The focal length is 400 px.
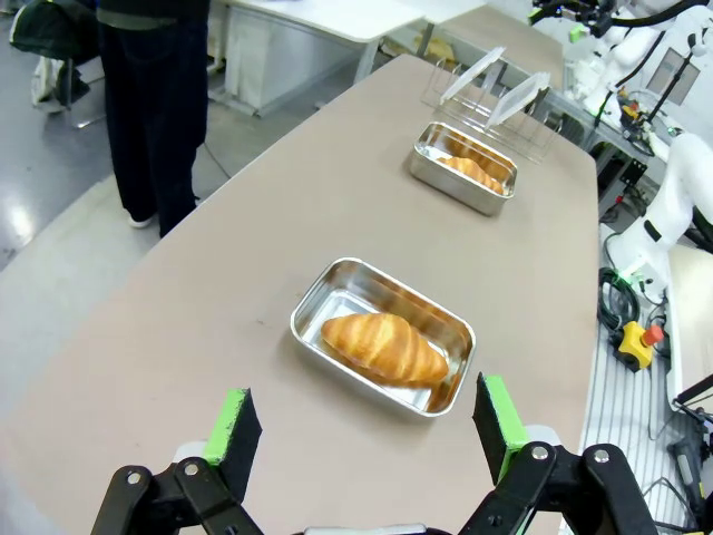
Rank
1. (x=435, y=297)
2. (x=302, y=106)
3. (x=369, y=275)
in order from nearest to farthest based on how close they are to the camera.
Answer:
(x=369, y=275) → (x=435, y=297) → (x=302, y=106)

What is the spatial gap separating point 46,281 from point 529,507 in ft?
5.78

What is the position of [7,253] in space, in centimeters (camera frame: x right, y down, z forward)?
(-152.0, -8.6, 128.4)

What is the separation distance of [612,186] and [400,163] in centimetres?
163.8

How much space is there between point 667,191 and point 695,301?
1.321 ft

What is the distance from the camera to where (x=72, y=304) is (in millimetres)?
1264

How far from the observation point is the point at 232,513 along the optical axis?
0.281ft

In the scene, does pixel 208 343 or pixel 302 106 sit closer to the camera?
pixel 208 343

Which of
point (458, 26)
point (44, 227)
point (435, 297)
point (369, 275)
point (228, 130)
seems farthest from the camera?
point (228, 130)

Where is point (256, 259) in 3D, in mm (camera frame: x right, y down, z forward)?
(-125, -18, 498)

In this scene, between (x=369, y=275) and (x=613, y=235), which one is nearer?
(x=369, y=275)

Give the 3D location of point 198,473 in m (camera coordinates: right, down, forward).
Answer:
(-0.045, 0.057, 0.099)

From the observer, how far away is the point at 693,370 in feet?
2.31

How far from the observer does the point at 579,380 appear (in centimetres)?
50.6

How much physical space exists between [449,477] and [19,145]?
8.297 ft

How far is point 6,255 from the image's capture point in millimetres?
1279

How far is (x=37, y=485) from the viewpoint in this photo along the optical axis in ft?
0.88

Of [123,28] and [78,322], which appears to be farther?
[78,322]

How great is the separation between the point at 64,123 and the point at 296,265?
7.320 ft

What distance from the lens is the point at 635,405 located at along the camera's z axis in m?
0.67

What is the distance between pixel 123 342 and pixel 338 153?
17.77 inches

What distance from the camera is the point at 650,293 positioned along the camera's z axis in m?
0.83

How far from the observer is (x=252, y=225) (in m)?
0.53
